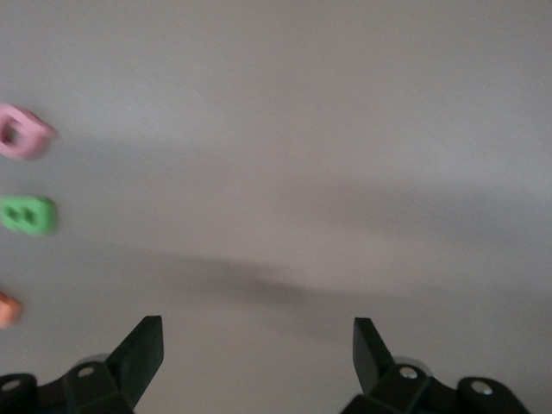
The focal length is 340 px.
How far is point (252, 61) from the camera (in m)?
0.208
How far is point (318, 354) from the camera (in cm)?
23.7
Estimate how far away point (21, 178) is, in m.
0.227
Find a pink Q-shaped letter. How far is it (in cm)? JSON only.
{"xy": [31, 135], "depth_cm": 21.6}
